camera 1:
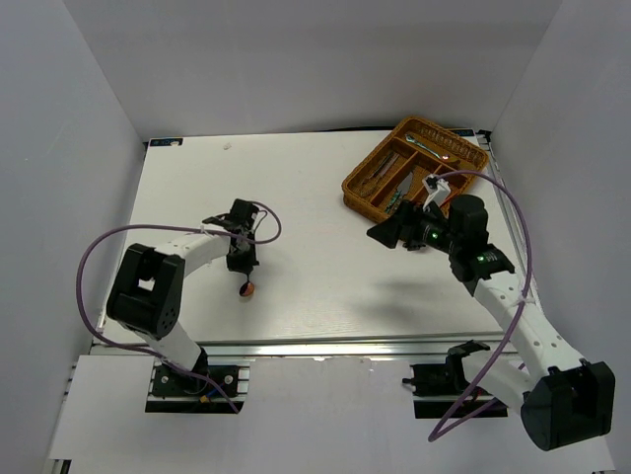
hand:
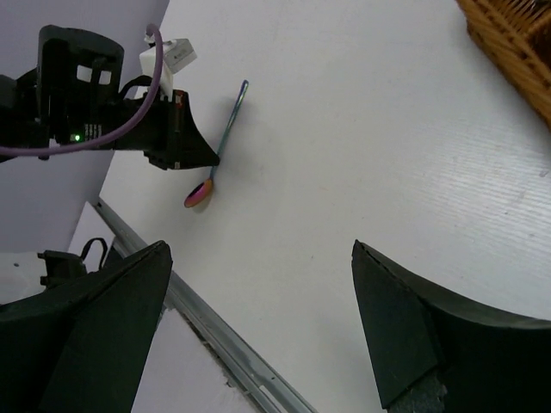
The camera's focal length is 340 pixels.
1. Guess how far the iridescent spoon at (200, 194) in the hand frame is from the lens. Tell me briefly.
Roughly 19.3 in.
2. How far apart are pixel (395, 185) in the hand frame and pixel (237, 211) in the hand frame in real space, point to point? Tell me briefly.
roughly 8.6 in
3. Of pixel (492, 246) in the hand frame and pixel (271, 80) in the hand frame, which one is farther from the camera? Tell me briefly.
It would be pixel (271, 80) in the hand frame.
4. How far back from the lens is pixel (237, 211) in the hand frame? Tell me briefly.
The depth is 18.3 in.
